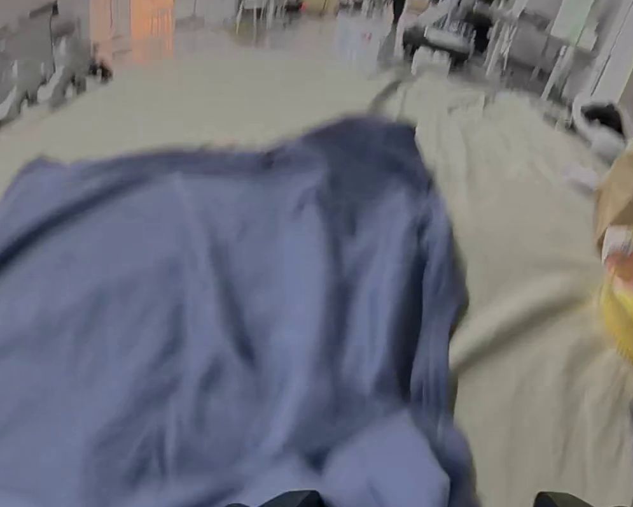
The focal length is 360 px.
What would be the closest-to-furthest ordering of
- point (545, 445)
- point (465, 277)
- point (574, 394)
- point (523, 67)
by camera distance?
point (545, 445), point (574, 394), point (465, 277), point (523, 67)

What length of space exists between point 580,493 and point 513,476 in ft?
0.175

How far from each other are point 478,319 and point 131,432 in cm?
26.9

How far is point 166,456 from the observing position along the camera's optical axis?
0.626 feet

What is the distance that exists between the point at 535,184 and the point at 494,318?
0.293 meters

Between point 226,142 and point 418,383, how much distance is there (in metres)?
0.408

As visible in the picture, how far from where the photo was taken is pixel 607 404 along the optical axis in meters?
0.198

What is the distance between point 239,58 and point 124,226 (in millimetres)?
790

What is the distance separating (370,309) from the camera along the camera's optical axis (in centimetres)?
26.8

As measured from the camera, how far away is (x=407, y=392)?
8.50 inches

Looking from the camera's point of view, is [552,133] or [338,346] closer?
[338,346]

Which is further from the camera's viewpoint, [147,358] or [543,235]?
[543,235]

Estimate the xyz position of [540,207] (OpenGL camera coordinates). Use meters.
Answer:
(0.277, 0.072, -0.404)

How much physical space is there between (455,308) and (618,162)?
0.999ft

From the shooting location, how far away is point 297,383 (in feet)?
0.731

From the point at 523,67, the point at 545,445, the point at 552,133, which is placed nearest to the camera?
the point at 545,445

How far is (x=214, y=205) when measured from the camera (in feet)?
1.243

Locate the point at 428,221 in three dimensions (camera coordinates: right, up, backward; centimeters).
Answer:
(10.6, 3.3, -34.2)

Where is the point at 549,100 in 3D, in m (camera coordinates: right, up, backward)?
(2.223, 1.755, -3.101)

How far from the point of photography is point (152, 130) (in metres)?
0.552

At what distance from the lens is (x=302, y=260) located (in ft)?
1.032

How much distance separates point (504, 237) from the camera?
0.350m

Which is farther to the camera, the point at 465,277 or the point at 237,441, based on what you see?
the point at 465,277
